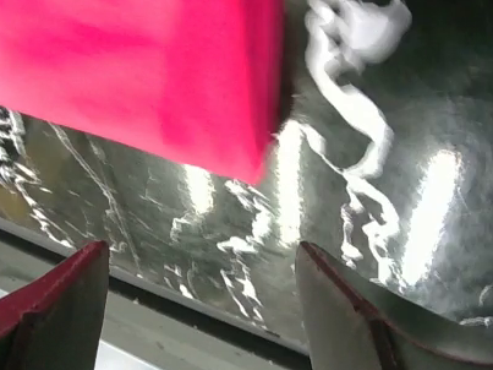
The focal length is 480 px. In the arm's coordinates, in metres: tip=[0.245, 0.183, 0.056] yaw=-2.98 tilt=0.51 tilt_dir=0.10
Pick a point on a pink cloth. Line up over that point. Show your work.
Pink cloth: pixel (116, 15)
Where the gripper would land: (249, 178)
Offset right in the image ≈ -0.052 m
Offset up in the image ≈ 0.047 m
Image right, in the arm's axes = (cos(yaw), sin(yaw)) = (cos(-2.98), sin(-2.98)) = (-0.987, -0.161)
Image up, in the arm's axes = (-sin(yaw), cos(yaw)) = (0.161, -0.987)
Move = offset right × image right + offset up × image up = -0.052 × (-0.987, -0.161) + 0.047 × (0.161, -0.987) = (0.059, -0.038) m
Goal = tip + move = (0.245, 0.183) + (0.059, -0.038) = (0.304, 0.145) m
Distance to move = √(0.059² + (-0.038)²) = 0.070 m
Lined up to begin with (within 0.02 m)? 0.070 ≥ 0.02, so no
